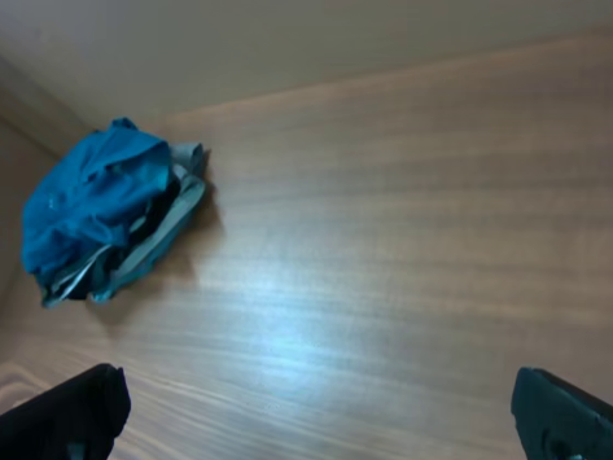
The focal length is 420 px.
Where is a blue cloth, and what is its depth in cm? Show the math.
Pixel: (97, 188)
Endpoints: (41, 274), (140, 132)
Span in the image = sqrt((140 - 41)^2 + (274 - 132)^2) = 173 px
Physical span: about 26.9 cm
Depth = focal length * physical span / span in the image = 420 * 26.9 / 173 = 65.3 cm
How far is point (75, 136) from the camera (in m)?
1.000
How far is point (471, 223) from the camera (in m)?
0.484
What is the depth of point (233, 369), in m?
0.534
